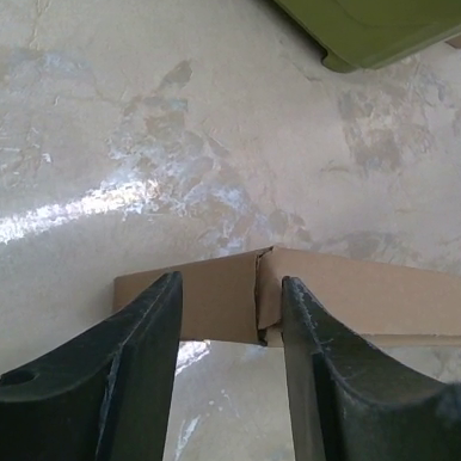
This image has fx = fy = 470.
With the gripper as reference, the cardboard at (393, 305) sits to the right.
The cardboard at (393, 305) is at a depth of 196 mm.
